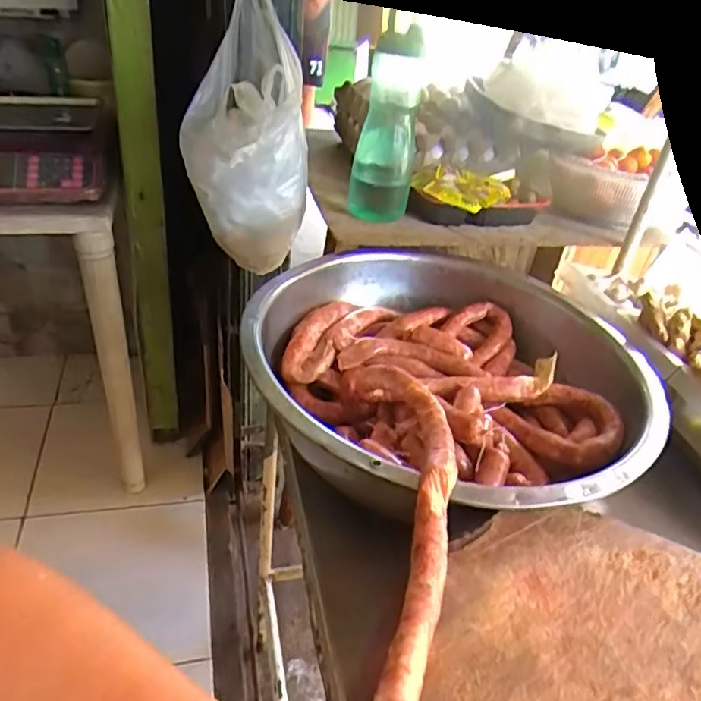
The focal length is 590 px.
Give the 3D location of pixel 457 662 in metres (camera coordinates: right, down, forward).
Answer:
(0.071, 0.208, 0.396)

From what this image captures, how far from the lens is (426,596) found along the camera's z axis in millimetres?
401

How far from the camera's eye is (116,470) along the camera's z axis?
145.7cm

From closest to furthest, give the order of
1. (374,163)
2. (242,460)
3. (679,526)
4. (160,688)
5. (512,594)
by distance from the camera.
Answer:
1. (160,688)
2. (512,594)
3. (679,526)
4. (374,163)
5. (242,460)

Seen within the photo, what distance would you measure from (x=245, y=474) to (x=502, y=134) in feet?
3.169

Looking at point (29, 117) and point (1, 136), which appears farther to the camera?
point (29, 117)

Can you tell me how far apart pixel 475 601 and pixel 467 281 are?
0.499 meters

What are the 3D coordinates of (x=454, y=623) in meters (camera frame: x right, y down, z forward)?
(0.073, 0.193, 0.417)

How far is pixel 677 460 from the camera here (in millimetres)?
724

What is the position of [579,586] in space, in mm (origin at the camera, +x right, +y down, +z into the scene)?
(177, 182, 458)

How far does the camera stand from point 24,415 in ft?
4.932

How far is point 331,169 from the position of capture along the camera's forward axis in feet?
4.004

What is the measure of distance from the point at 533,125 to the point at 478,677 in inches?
30.13

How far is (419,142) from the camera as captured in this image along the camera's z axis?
0.965 meters

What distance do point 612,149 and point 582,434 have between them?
56.3 cm

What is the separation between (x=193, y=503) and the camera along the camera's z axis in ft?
4.762

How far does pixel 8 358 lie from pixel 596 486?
154.9cm

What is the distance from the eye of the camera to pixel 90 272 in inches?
46.65

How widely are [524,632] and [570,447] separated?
0.841ft

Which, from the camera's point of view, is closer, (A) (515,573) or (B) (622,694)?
(B) (622,694)

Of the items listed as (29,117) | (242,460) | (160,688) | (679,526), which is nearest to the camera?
(160,688)

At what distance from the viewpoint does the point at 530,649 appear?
41.1 centimetres
